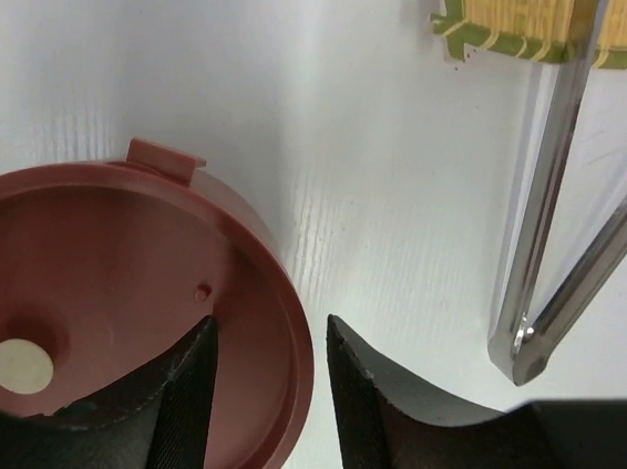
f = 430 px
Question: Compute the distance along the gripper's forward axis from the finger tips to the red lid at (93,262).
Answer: 1.5 cm.

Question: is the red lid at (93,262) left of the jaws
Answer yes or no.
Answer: Yes.

